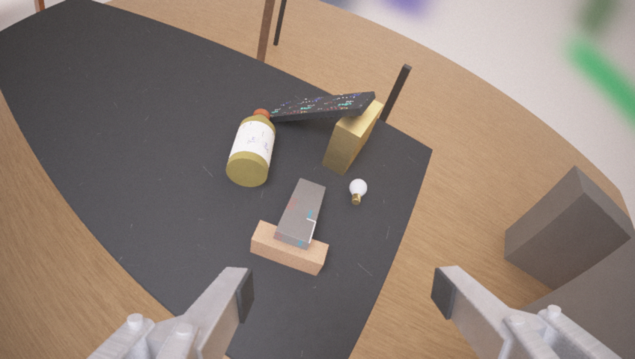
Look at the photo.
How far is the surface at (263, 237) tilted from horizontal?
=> approx. 0 deg
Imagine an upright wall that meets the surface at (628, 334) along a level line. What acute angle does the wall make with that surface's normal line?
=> approx. 90 deg
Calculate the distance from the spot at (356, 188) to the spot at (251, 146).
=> approx. 7 inches
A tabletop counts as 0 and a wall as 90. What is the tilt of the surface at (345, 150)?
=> approx. 90 deg
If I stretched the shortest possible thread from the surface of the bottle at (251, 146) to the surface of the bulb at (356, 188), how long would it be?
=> approx. 5 inches
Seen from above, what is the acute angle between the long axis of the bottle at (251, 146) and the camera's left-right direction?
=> approx. 89 deg
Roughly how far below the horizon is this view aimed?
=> approx. 47 deg
